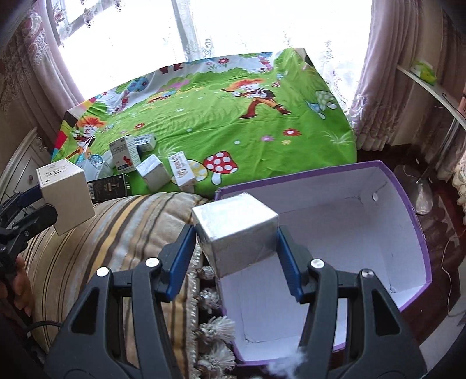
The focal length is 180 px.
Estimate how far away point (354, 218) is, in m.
0.303
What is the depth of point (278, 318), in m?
0.222
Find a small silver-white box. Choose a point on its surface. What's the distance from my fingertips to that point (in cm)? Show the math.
Where the fingertips would meet: at (237, 230), depth ≈ 12.9 cm
Small silver-white box: at (236, 230), depth ≈ 9.4 cm
Forward = object depth - fingertip depth = 9.4 - 12.9 = -3.5 cm
Right of the fingertips ≈ -0.1 cm
Down from the fingertips ≈ -1.0 cm
Total distance = √(forward² + right² + down²) = √((-3.5)² + (-0.1)² + (-1.0)²) = 3.6 cm
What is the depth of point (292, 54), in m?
0.421
